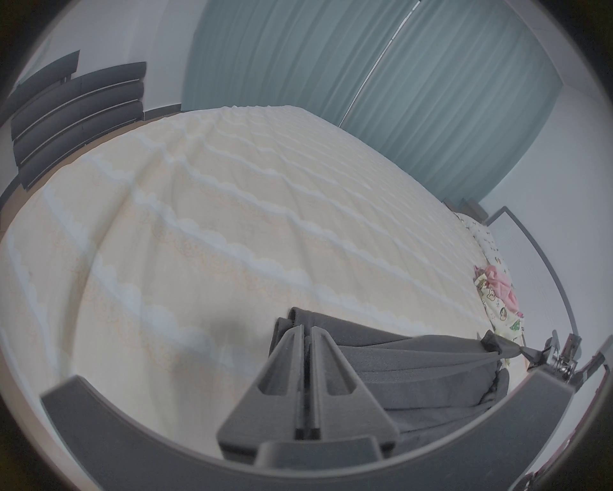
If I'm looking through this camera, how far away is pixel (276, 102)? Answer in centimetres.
~114.9 centimetres
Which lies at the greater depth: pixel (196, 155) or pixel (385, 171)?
pixel (385, 171)
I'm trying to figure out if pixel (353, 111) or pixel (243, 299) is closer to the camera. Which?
pixel (243, 299)
